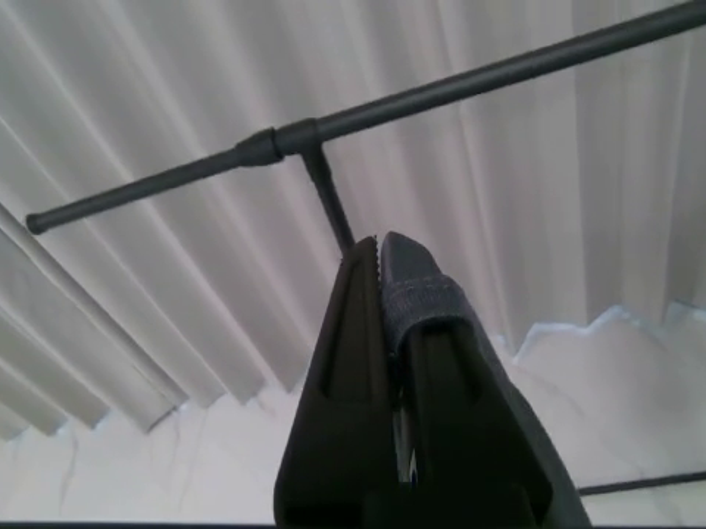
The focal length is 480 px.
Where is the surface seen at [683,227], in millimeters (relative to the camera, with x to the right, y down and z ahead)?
(833, -95, 1227)

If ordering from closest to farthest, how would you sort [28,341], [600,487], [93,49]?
1. [93,49]
2. [600,487]
3. [28,341]

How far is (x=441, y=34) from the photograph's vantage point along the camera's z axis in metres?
0.97

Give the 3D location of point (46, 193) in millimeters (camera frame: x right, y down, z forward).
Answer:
(-763, -177, 1158)

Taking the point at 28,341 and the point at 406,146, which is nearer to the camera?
the point at 406,146

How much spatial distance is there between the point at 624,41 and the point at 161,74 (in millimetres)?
879

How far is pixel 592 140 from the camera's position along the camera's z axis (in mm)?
1110

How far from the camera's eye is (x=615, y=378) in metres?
1.35

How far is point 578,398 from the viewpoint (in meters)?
1.34

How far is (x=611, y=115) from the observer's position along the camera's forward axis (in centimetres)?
107.7

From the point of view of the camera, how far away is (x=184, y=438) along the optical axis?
1.65 metres

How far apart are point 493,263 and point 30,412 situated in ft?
5.79

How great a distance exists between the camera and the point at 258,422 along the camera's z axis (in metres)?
1.61

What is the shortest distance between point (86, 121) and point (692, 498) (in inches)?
63.01

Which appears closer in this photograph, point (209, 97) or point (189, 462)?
point (209, 97)

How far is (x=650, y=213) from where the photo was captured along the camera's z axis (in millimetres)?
1213

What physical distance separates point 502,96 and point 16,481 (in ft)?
6.84

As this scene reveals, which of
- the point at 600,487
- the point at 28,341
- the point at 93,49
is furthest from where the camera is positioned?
the point at 28,341

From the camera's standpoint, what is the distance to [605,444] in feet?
4.03

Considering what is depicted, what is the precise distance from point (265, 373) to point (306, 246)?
1.878 ft

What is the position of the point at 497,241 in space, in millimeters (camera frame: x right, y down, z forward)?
(384, -60, 1295)

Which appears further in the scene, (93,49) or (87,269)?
(87,269)

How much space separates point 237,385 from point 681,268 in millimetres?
1400
